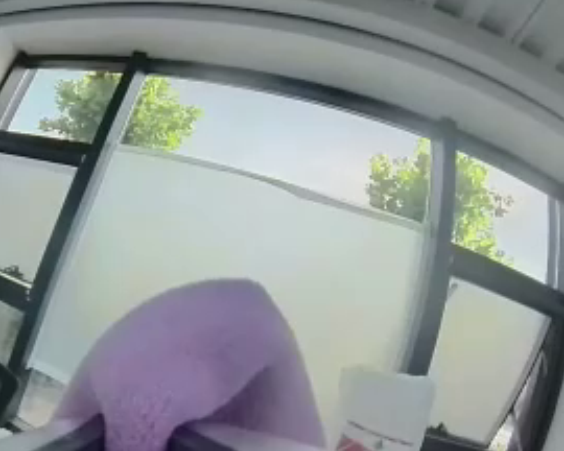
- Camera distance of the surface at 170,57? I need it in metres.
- Approximately 1.642 metres.
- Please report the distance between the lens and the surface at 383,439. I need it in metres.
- Somewhere near 0.779 metres.
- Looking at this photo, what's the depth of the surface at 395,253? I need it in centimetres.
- It's roughly 155.4 centimetres from the lens.
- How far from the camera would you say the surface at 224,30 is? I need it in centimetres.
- Depth: 143.4 centimetres.
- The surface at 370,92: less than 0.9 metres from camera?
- no
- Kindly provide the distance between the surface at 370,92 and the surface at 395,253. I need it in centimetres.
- roughly 78.8 centimetres
